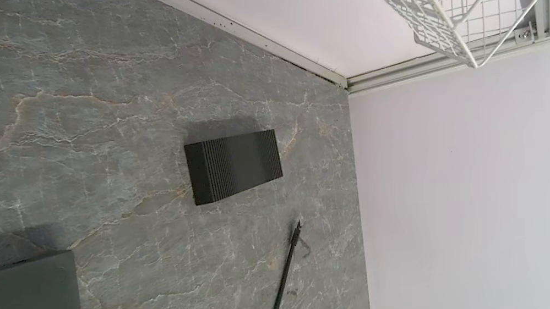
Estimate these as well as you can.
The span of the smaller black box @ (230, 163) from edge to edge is 6.3 cm.
